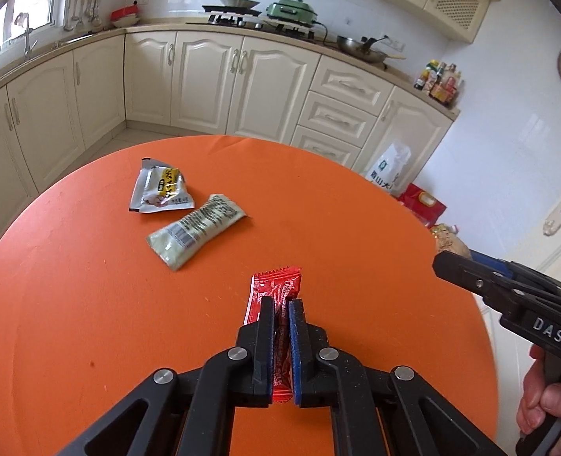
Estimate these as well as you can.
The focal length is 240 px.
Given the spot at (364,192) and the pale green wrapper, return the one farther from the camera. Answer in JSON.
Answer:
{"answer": "spot at (364,192)"}
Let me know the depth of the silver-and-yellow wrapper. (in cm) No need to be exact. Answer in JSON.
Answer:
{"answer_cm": 21}
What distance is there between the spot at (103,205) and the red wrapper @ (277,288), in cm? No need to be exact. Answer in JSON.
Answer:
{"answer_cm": 18}
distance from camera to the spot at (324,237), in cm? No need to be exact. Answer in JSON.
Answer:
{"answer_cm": 23}
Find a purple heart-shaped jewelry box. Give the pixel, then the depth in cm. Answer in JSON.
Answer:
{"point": null, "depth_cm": null}
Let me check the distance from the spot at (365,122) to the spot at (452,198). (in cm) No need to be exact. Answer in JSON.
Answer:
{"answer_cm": 60}
